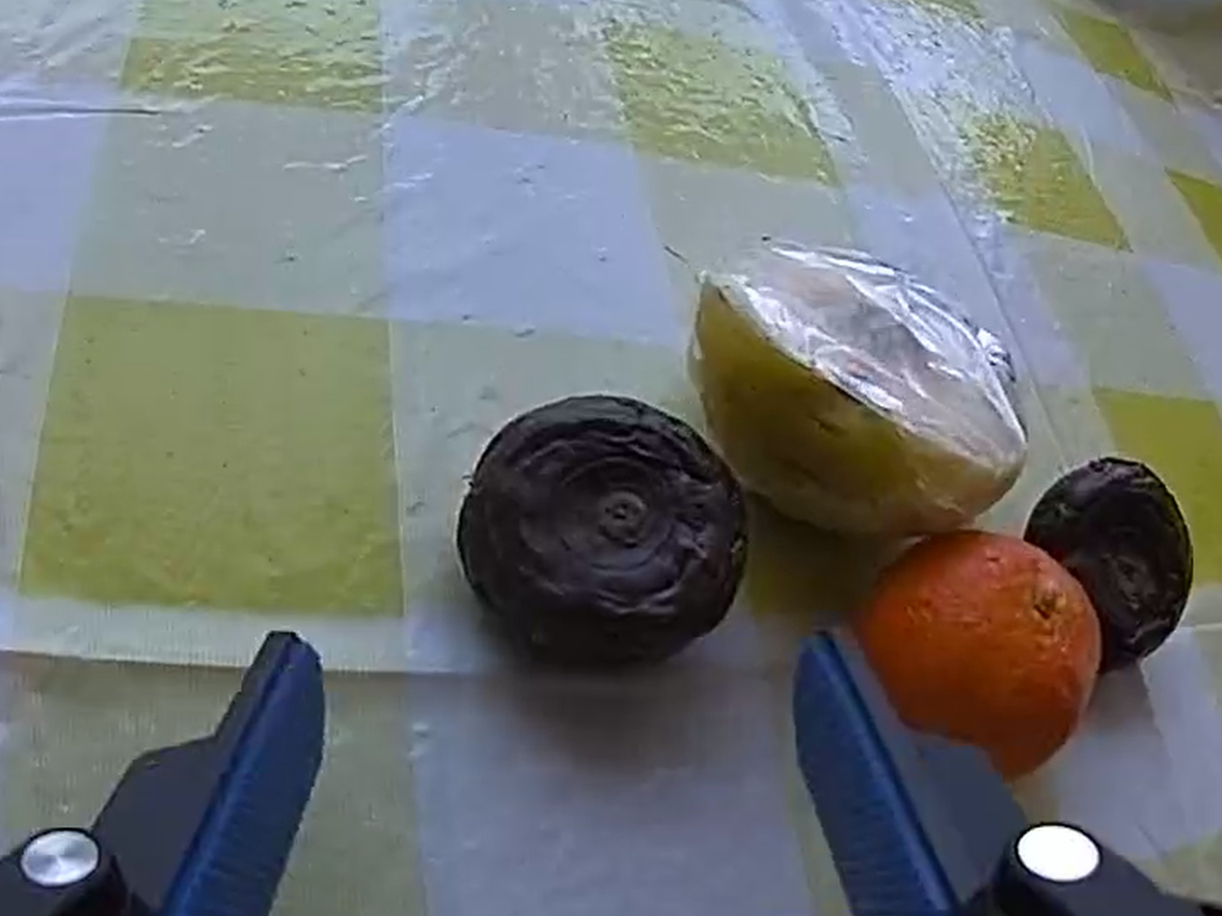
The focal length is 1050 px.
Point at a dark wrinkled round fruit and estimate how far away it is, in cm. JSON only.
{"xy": [600, 532], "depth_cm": 14.2}
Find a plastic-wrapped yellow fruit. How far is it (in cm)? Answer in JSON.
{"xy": [855, 401], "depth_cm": 15.0}
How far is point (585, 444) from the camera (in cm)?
14.6
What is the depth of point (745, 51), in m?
0.28
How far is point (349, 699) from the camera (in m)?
0.14
